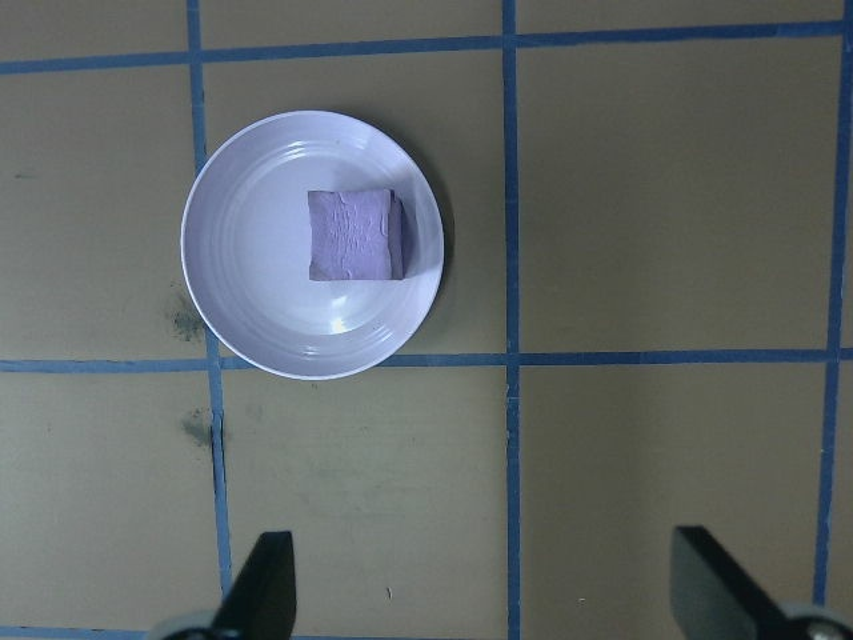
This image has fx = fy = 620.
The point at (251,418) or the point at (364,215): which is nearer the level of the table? The point at (251,418)
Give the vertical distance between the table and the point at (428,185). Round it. ~1 inch
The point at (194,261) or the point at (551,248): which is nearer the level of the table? The point at (551,248)
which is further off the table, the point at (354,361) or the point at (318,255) The point at (318,255)
